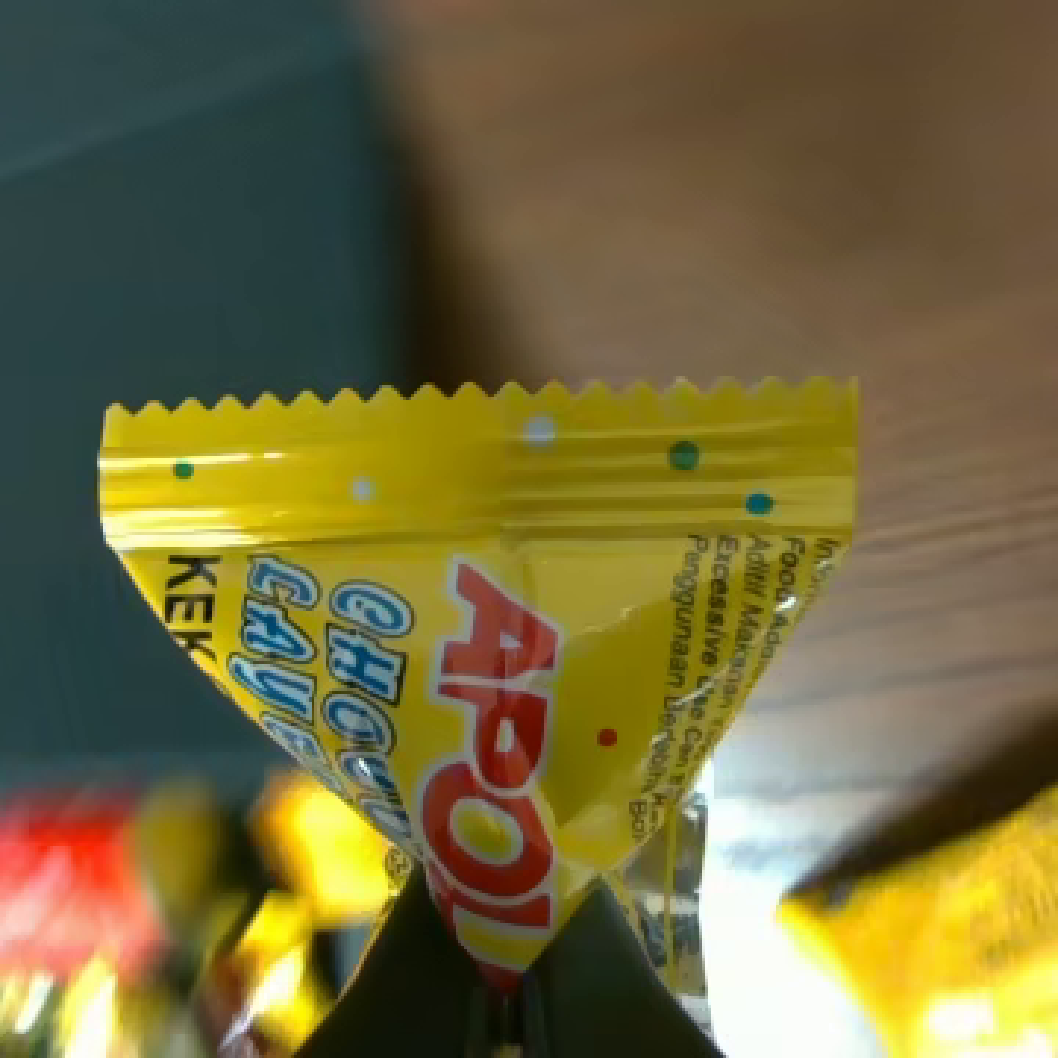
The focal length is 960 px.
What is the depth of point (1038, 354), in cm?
20.4
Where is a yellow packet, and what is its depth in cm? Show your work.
Pixel: (483, 583)
Edges: (477, 389), (488, 974)
Size in pixels = √((488 − 477)² + (974 − 389)²) = 585 px
Physical size ≈ 4.2 cm
Depth = focal length × physical size ÷ size in pixels = 960 × 4.2 ÷ 585 = 6.9 cm
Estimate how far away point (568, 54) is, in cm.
21.8
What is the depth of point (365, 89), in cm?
23.3
